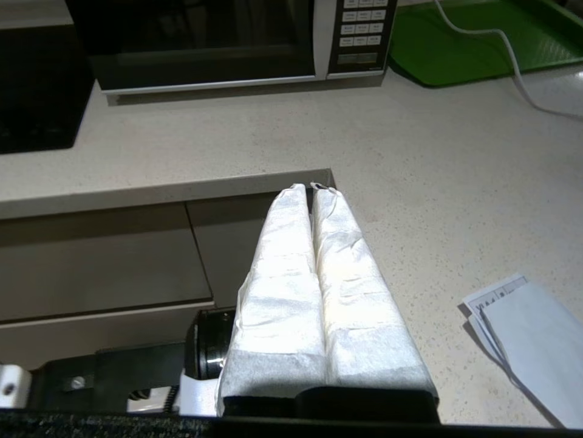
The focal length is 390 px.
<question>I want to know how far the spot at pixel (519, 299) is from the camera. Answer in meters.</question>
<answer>0.436 m</answer>
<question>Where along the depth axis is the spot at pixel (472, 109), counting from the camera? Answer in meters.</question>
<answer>0.681 m</answer>
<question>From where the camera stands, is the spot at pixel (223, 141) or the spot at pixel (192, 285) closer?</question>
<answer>the spot at pixel (223, 141)</answer>
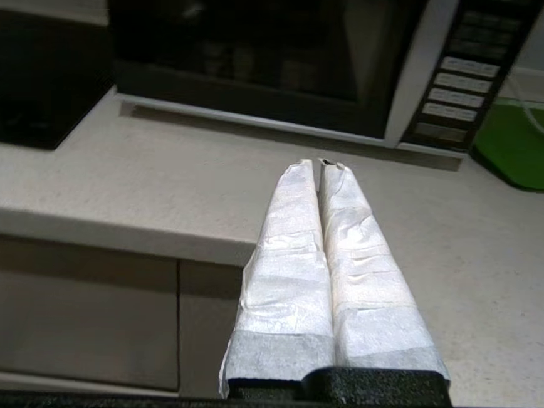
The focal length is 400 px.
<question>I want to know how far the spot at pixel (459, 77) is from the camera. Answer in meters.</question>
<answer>0.481 m</answer>
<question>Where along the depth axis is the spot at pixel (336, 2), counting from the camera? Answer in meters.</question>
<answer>0.443 m</answer>
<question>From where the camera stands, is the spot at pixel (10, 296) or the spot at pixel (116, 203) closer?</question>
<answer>the spot at pixel (116, 203)</answer>
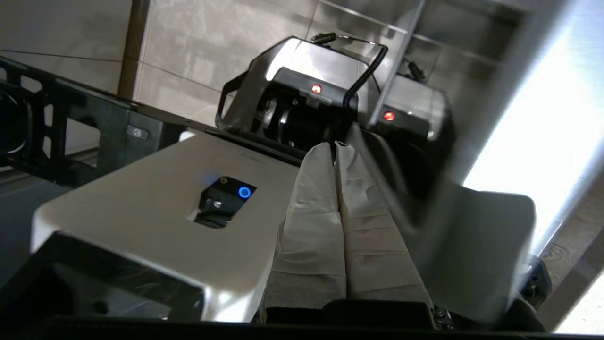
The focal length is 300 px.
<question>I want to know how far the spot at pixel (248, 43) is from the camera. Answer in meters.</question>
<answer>1.088 m</answer>
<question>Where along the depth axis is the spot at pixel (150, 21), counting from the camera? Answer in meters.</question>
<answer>1.117 m</answer>
